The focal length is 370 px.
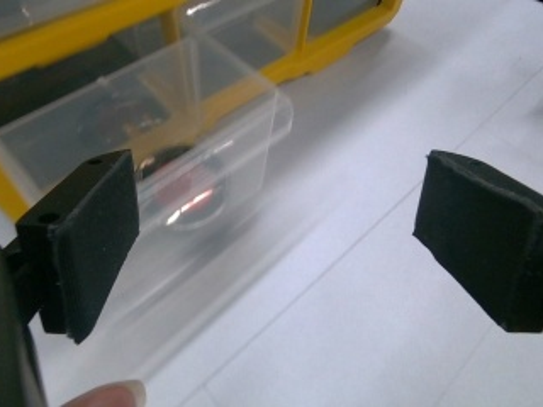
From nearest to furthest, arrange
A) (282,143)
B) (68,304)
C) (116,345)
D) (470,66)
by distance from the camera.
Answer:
(68,304)
(116,345)
(282,143)
(470,66)

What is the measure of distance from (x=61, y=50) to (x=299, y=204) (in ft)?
0.565

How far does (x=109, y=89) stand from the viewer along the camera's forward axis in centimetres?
19.3

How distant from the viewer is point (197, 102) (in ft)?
0.799

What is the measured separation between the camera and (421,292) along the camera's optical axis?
0.240 meters

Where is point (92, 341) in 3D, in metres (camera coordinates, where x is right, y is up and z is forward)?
(-0.102, -0.079, 0.204)

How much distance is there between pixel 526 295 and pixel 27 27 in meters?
0.214

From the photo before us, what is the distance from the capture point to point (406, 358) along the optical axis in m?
0.216

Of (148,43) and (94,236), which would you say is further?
(148,43)

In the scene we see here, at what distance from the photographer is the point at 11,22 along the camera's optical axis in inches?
6.50

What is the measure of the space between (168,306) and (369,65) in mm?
292

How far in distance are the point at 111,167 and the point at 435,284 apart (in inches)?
8.73

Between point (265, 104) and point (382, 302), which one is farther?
point (382, 302)

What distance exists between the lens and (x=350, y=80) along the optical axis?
0.350 metres

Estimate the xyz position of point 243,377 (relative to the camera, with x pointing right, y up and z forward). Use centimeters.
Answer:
(-1.6, -9.6, 20.2)

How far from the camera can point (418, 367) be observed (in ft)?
0.703

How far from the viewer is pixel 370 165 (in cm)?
29.5
